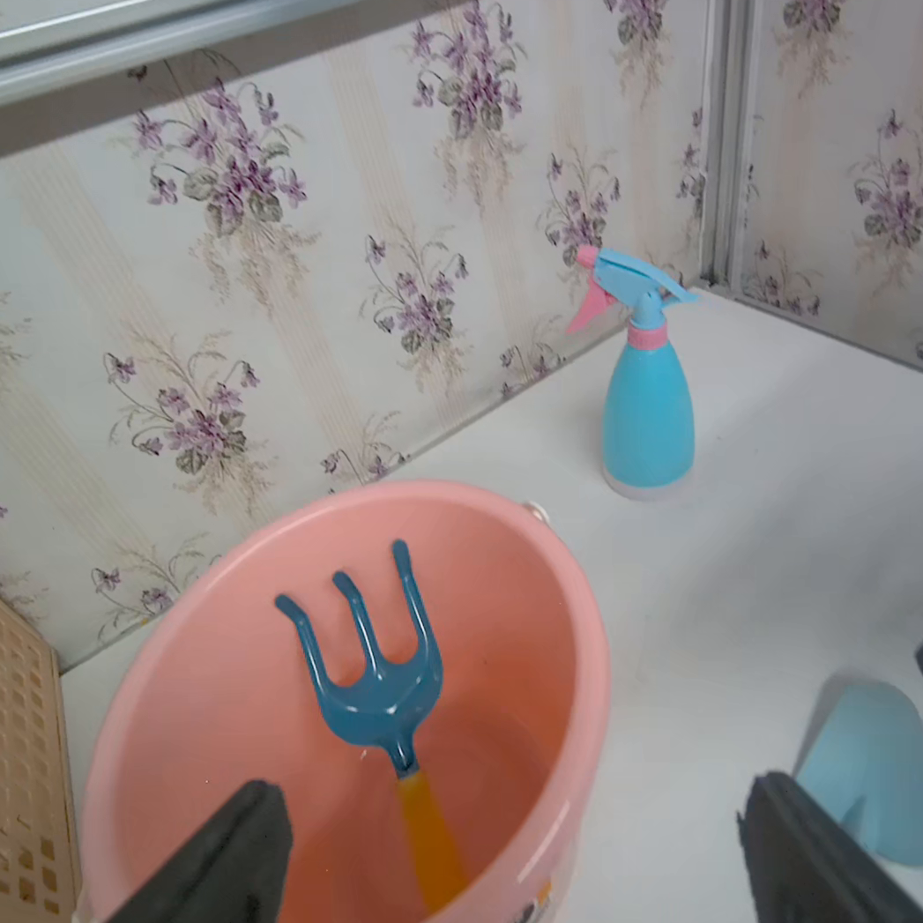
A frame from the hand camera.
In this image, how far are the gripper's fingertips from the blue fork seen at (x=373, y=713)? Tell me briefly. About 24.9 centimetres straight-line.
